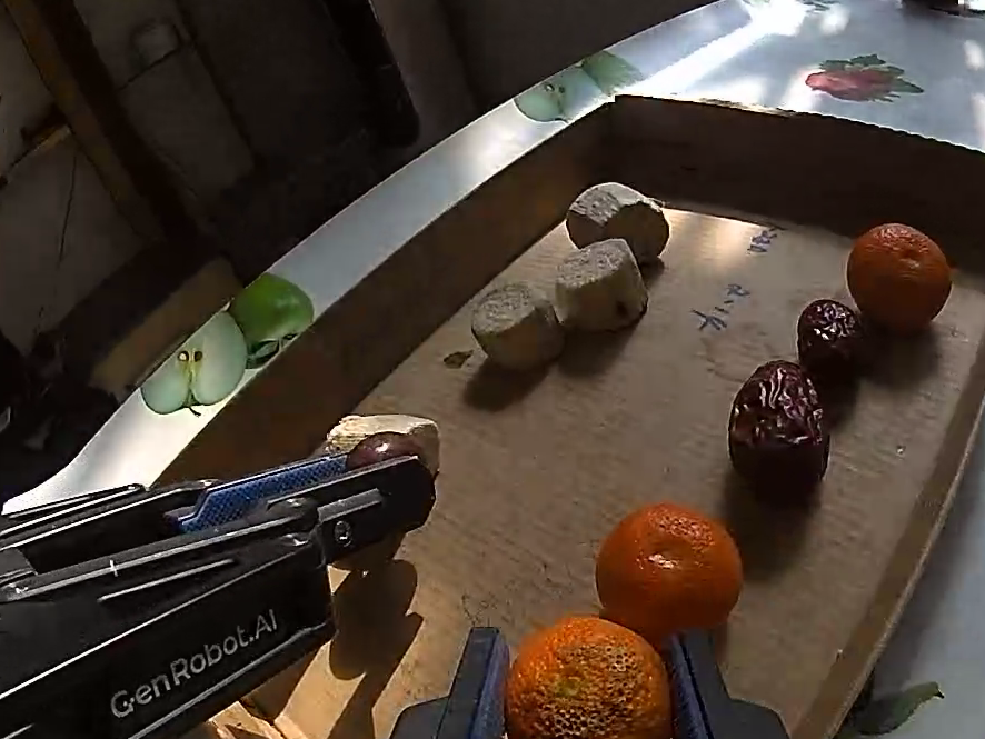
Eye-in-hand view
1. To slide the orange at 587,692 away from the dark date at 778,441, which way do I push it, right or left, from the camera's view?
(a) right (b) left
b
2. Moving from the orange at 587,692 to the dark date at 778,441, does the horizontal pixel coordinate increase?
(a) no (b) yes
b
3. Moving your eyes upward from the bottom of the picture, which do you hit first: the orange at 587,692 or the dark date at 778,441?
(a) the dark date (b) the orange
b
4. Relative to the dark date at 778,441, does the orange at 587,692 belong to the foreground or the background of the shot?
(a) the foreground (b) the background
a
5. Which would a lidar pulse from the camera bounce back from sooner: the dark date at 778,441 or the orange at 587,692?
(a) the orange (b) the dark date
a
